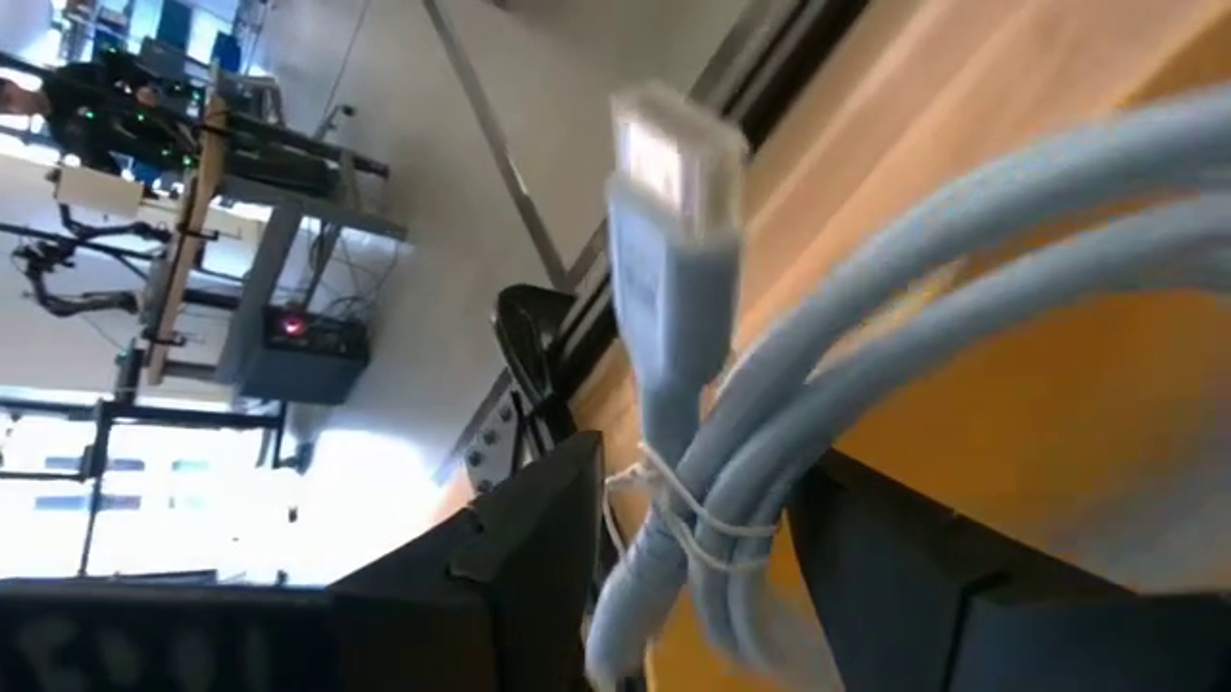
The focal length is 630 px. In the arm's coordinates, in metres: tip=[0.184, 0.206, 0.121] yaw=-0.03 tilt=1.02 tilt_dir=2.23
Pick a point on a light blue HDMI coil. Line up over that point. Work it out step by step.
Light blue HDMI coil: pixel (776, 427)
Going straight down, the gripper lands at: (944, 515)
Offset right in the image ≈ 0.026 m (measured parallel to the ground, though from here the point appears left of the landing spot)
Offset up in the image ≈ 0.000 m
Image right, in the arm's axes = (cos(yaw), sin(yaw)) = (cos(-0.03), sin(-0.03)) = (1.000, -0.030)
Image up, in the arm's axes = (-sin(yaw), cos(yaw)) = (0.030, 1.000)
Move = offset right × image right + offset up × image up = 0.026 × (1.000, -0.030) + 0.000 × (0.030, 1.000) = (0.026, -0.001) m
Goal = tip + move = (0.184, 0.206) + (0.026, -0.001) = (0.210, 0.205) m
Length of the move = √(0.026² + (-0.001)²) = 0.026 m
Lined up already (within 0.02 m)? 0.026 ≥ 0.02, so no
